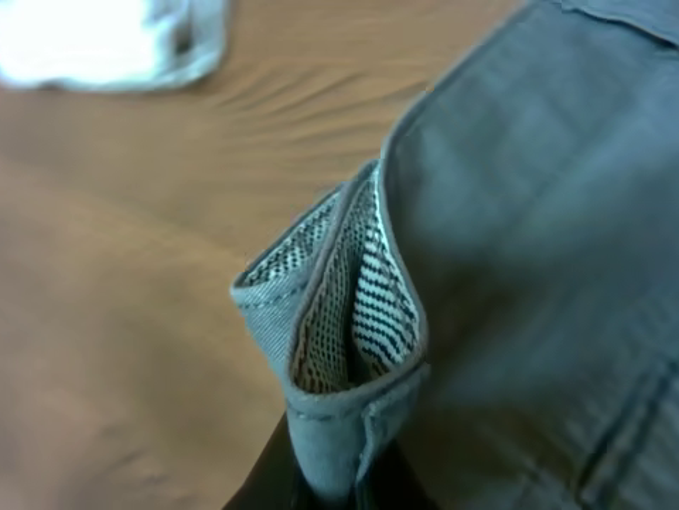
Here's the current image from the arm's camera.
measured depth of the spot at (511, 407) (centimetres)	20.9
range to the spot at (354, 465) (centimetres)	6.4
the spot at (9, 173) depth from viewpoint (centimetres)	48.4
camera range to the spot at (603, 50) (centimetres)	20.0
the spot at (9, 173) to the spot at (427, 225) dist (centimetres)	47.9
foreground pick, the spot at (443, 139) vs the spot at (70, 357)	spot at (443, 139)
camera range to the spot at (427, 225) (centimetres)	23.1
